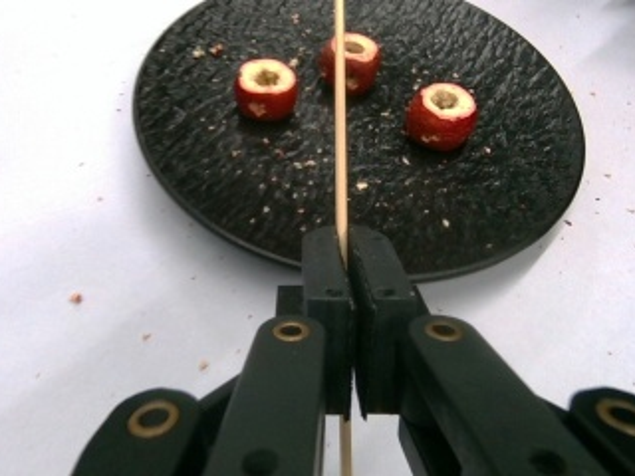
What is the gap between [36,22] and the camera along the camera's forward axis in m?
0.247

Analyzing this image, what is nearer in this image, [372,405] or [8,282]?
[372,405]

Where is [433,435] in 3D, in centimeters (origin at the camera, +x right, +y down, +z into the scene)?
(1.9, 3.2, 7.0)

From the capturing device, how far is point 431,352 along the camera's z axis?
0.066 metres

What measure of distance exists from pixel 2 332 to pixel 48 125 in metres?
0.107

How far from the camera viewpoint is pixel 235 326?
0.160 m

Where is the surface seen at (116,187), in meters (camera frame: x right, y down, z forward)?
(-0.090, -0.023, 0.189)

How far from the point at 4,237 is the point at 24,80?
101 millimetres

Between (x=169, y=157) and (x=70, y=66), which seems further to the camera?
(x=70, y=66)

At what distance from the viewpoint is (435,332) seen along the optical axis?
0.239 ft

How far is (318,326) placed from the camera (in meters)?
0.073

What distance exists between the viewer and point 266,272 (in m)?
0.173

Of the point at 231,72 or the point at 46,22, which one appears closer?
the point at 231,72

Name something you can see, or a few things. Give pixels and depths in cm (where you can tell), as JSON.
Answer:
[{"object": "round black plate", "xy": [512, 199], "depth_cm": 18.3}, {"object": "thin wooden skewer", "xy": [338, 119]}]

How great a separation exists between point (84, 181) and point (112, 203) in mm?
19

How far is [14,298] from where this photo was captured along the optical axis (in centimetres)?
15.7

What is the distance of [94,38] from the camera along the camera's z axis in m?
0.244

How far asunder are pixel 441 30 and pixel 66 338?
0.244 metres
